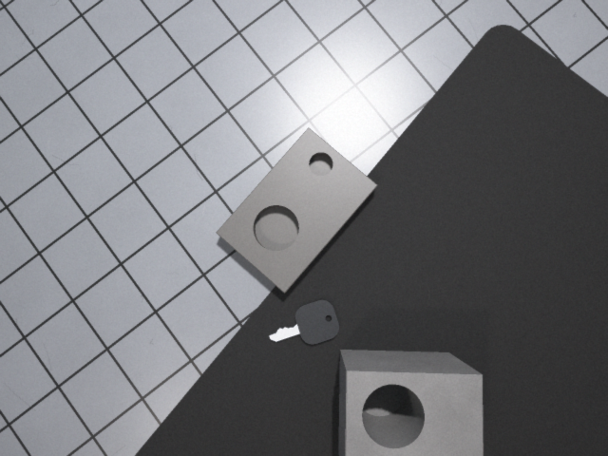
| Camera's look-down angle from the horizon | 85 degrees |
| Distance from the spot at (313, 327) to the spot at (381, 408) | 6.2 cm |
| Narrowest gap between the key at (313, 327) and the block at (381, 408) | 0.9 cm |
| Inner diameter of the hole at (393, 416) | 3.1 cm |
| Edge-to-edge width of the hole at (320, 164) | 1.5 cm |
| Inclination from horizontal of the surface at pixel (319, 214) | 0 degrees |
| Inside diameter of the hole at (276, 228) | 2.8 cm |
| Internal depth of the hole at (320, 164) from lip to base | 0.9 cm |
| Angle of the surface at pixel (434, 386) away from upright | 90 degrees |
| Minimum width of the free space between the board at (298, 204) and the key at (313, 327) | 1.3 cm |
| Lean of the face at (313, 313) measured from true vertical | 90 degrees |
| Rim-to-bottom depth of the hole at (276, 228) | 0.9 cm |
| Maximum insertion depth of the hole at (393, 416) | 4.5 cm |
